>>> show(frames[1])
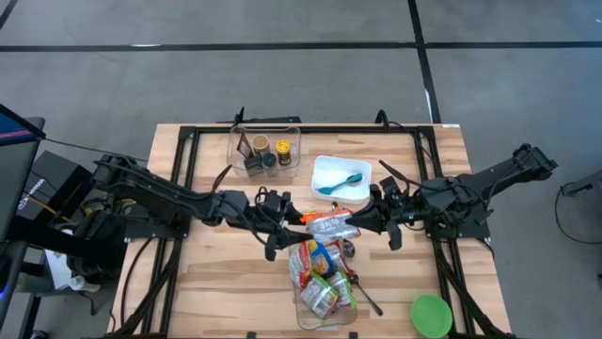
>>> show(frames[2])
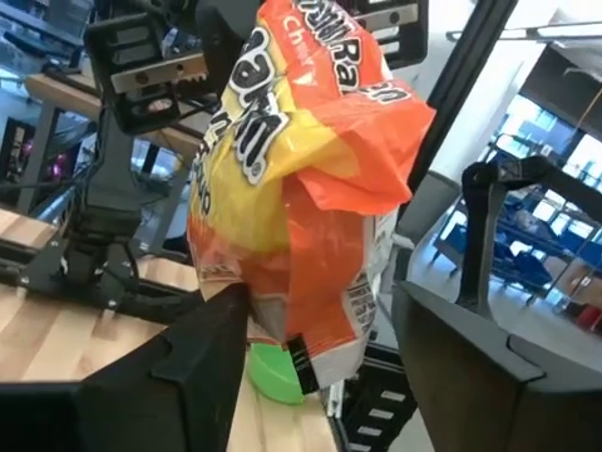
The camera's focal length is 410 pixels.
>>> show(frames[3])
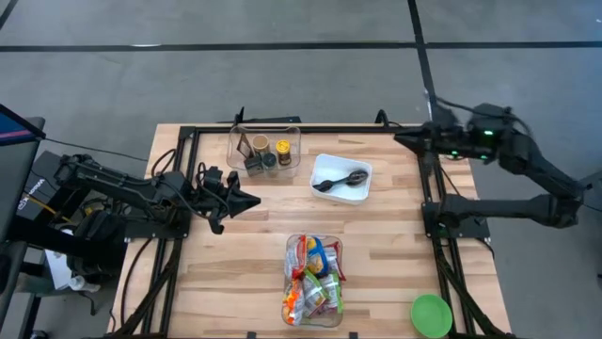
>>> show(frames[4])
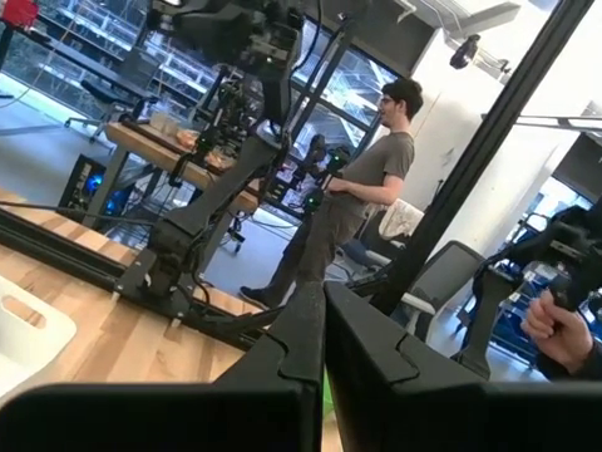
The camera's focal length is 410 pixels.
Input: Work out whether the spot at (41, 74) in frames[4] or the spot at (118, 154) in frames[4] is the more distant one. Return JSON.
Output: {"answer": "spot at (41, 74) in frames[4]"}
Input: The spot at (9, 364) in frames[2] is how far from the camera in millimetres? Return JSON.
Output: {"answer_mm": 404}
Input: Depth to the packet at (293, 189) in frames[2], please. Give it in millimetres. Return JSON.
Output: {"answer_mm": 81}
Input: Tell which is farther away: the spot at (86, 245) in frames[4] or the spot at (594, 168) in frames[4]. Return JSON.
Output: {"answer": "spot at (594, 168) in frames[4]"}
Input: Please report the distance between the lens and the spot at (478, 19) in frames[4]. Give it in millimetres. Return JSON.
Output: {"answer_mm": 3814}
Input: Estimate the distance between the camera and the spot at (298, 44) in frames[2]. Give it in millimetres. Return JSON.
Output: {"answer_mm": 106}
